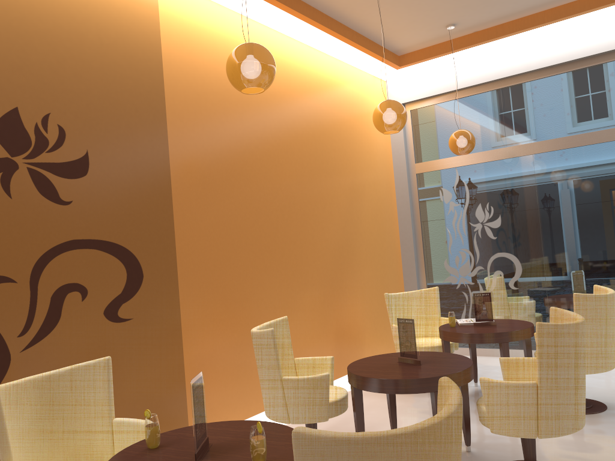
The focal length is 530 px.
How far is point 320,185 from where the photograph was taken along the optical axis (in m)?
6.00

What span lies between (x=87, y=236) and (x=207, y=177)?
1253 mm

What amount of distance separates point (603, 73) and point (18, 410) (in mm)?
6494

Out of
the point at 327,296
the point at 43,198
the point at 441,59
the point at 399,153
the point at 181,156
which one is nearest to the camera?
the point at 43,198

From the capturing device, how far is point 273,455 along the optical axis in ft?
7.33

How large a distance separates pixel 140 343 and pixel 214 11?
3.01 metres

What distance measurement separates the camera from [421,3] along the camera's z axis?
5533 millimetres

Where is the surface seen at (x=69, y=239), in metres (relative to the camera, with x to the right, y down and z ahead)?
(-1.57, 0.06, 3.52)

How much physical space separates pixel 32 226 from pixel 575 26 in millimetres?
6060

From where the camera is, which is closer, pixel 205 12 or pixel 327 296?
pixel 205 12

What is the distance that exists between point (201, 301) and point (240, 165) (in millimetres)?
1326

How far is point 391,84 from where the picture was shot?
297 inches

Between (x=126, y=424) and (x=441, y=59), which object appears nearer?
(x=126, y=424)

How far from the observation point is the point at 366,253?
669cm

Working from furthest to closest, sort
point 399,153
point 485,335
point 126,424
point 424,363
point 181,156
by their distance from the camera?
point 399,153
point 485,335
point 181,156
point 424,363
point 126,424

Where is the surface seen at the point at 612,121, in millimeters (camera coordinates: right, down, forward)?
(3454, -1235, 6035)

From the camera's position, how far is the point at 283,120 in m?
5.55

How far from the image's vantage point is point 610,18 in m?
5.95

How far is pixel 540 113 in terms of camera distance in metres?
6.47

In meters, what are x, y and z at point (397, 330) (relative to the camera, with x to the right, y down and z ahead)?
(0.65, 0.72, 3.84)

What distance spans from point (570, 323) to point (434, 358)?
1.08 metres

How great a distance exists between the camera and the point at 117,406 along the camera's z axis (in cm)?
369
